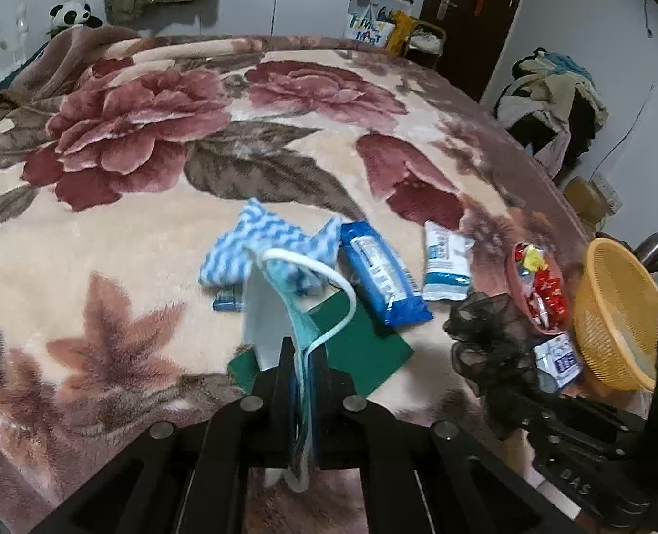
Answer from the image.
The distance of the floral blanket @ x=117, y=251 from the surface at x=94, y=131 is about 16.4 in.
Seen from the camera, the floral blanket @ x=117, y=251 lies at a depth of 10.8 in.
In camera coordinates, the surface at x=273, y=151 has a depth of 17.1 in.
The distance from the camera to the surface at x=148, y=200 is 14.0 in.
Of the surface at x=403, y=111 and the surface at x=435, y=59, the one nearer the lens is the surface at x=403, y=111.
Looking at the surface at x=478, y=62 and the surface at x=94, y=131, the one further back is the surface at x=478, y=62.
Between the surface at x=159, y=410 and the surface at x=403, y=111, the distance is 28.8 in.
